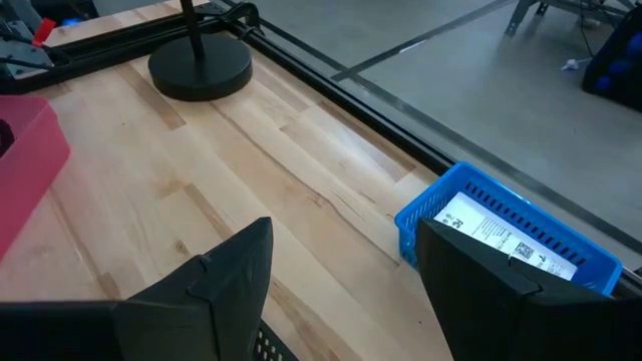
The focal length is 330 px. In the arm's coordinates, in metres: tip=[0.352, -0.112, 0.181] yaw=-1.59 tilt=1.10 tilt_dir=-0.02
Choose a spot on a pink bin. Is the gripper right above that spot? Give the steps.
Pink bin: at (32, 160)
Spot straight below the gripper: below the image
Gap right in the image ≈ -0.307 m
Gap up in the image ≈ 0.176 m
Image right, in the arm's axes = (cos(yaw), sin(yaw)) = (cos(-1.59), sin(-1.59)) = (-0.019, -1.000)
Image up, in the arm's axes = (-sin(yaw), cos(yaw)) = (1.000, -0.019)
Move = gap right · image right + gap up · image up = -0.307 · (-0.019, -1.000) + 0.176 · (1.000, -0.019) = (0.182, 0.304) m
New position = tip + move = (0.352, -0.112) + (0.182, 0.304) = (0.534, 0.192) m
Length of the move = √(0.182² + 0.304²) = 0.354 m
Lined up (within 0.02 m)? 0.354 ≥ 0.02, so no
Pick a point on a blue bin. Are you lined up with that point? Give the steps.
Blue bin: at (464, 179)
Spot straight below the gripper: below the image
Gap right in the image ≈ 0.140 m
Gap up in the image ≈ 0.168 m
Image right, in the arm's axes = (cos(yaw), sin(yaw)) = (cos(-1.59), sin(-1.59)) = (-0.019, -1.000)
Image up, in the arm's axes = (-sin(yaw), cos(yaw)) = (1.000, -0.019)
Move = gap right · image right + gap up · image up = 0.140 · (-0.019, -1.000) + 0.168 · (1.000, -0.019) = (0.165, -0.143) m
New position = tip + move = (0.352, -0.112) + (0.165, -0.143) = (0.517, -0.255) m
Length of the move = √(0.165² + (-0.143)²) = 0.218 m
Lined up (within 0.02 m)? 0.218 ≥ 0.02, so no
